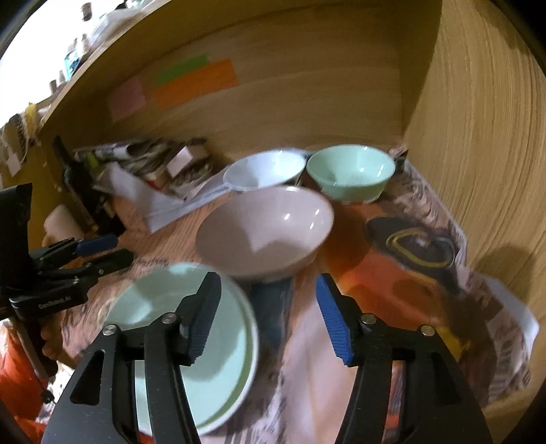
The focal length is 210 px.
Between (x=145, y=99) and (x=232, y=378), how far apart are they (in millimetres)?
559

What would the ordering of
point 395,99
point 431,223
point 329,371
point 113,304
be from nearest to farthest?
point 329,371, point 113,304, point 431,223, point 395,99

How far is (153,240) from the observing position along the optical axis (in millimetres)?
352

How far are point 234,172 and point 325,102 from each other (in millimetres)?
222

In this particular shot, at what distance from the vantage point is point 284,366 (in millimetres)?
151

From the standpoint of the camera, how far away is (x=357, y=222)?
10.69 inches

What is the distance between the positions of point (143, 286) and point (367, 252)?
277 mm

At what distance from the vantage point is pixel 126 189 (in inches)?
14.86

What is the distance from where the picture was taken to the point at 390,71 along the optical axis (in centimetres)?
25.4

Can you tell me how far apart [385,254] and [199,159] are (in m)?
0.40

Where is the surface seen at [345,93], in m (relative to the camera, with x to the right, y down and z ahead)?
(0.146, -0.246, 0.315)

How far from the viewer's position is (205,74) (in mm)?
333

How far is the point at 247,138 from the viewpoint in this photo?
0.42 metres

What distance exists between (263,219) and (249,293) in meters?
0.11

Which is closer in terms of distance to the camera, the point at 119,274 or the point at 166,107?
the point at 119,274

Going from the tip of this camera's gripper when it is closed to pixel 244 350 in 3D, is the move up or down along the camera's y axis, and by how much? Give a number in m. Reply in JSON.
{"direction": "down", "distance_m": 0.068}

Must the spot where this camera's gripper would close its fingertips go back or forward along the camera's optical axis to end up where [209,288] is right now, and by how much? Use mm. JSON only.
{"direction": "back", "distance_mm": 33}

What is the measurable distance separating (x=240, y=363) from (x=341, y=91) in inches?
17.01

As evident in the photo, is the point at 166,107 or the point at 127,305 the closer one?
the point at 127,305

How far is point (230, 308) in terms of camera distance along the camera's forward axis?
186mm

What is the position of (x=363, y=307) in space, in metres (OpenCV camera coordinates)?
(0.091, 0.075, 0.172)

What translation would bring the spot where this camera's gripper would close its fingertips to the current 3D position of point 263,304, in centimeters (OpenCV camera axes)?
(-0.4, 4.5, 8.0)

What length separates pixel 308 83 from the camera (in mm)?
319

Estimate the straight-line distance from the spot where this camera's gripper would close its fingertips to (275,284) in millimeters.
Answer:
102

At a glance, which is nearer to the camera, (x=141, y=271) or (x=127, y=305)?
(x=127, y=305)

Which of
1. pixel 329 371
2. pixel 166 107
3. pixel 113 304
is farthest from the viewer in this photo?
pixel 166 107

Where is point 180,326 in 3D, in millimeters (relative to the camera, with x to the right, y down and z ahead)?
(-33, 38, 70)
